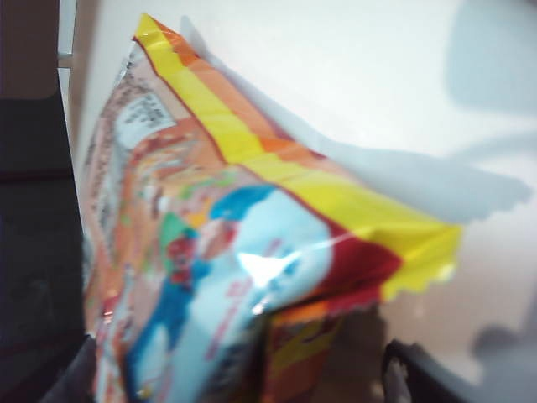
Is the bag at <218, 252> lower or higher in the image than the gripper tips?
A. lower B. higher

B

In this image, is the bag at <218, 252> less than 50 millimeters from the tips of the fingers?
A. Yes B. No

A

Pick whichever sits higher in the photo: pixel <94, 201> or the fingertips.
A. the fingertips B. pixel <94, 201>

B

